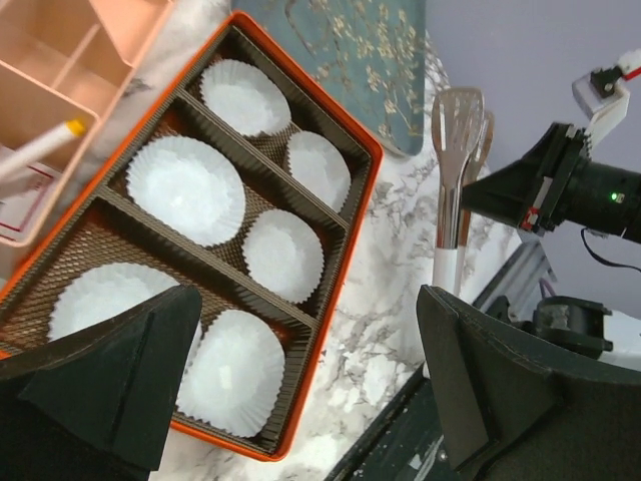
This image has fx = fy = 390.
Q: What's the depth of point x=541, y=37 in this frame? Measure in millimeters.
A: 628 millimeters.
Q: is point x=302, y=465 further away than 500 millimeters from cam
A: No.
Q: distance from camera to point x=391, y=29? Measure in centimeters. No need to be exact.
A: 61 centimeters.
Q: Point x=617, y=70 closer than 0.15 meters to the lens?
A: No.
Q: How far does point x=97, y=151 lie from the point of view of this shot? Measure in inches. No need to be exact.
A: 12 inches.
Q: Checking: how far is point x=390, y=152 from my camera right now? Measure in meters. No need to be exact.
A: 0.54 meters.
